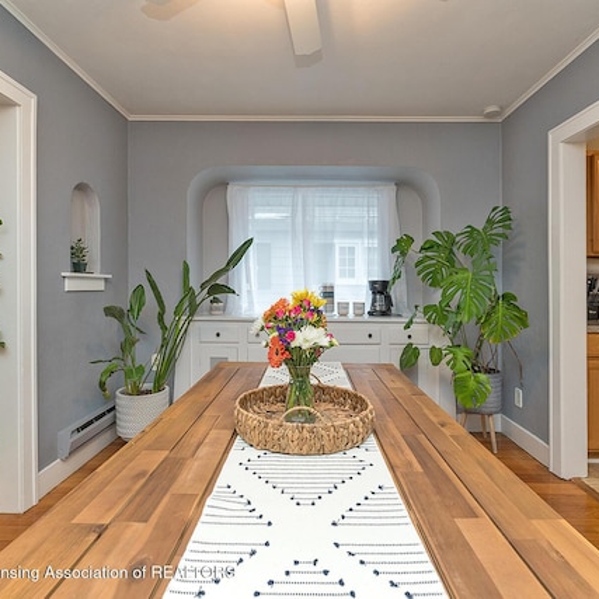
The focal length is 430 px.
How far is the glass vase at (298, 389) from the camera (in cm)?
116.6
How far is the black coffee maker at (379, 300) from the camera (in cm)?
388.5
